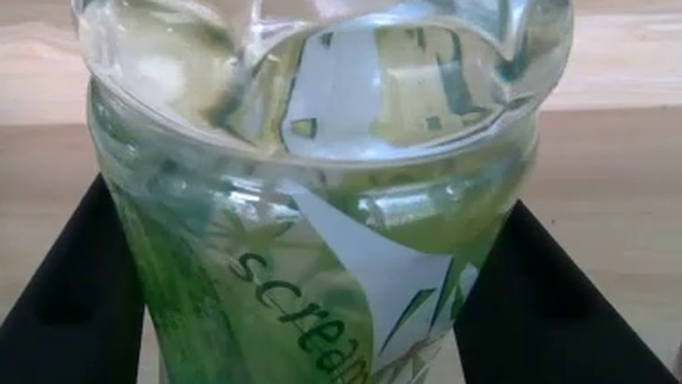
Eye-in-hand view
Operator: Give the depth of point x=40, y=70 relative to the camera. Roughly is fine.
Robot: Roughly 50 cm from the viewpoint.
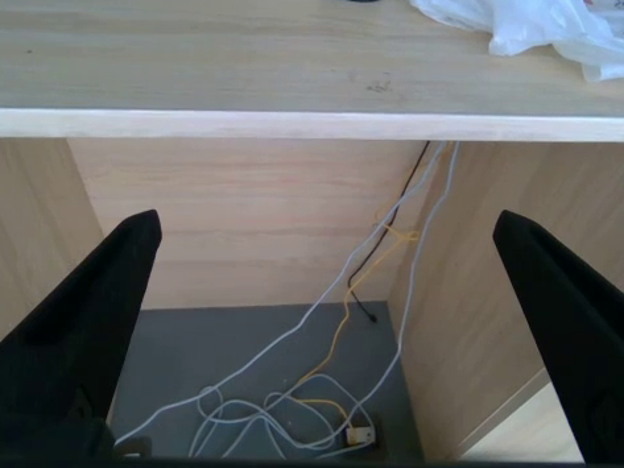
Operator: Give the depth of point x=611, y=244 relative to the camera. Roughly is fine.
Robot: Roughly 51 cm from the viewpoint.
